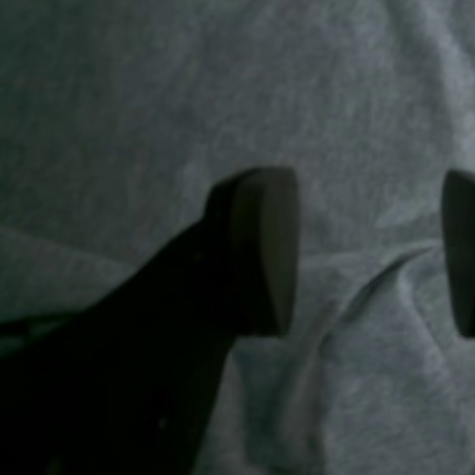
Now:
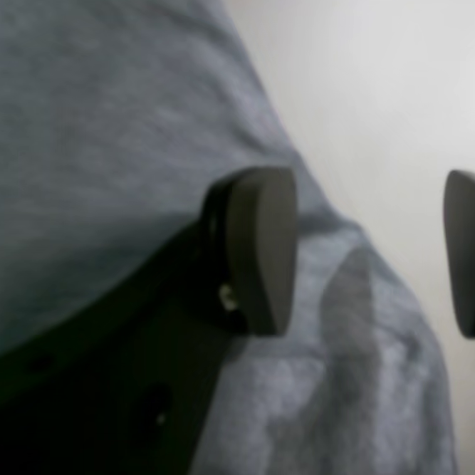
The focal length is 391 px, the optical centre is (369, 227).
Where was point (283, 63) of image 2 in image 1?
out of view
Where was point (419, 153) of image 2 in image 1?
out of view
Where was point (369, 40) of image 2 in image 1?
out of view
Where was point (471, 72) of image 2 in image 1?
out of view
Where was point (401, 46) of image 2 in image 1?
out of view
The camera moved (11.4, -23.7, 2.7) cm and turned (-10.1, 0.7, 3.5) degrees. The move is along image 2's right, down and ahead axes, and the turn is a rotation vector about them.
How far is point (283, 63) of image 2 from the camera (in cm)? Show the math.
Same point in image 1: out of view, so can't triangulate
Depth: about 18.7 cm
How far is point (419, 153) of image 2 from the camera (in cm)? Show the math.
Same point in image 1: out of view, so can't triangulate
Depth: about 19.9 cm
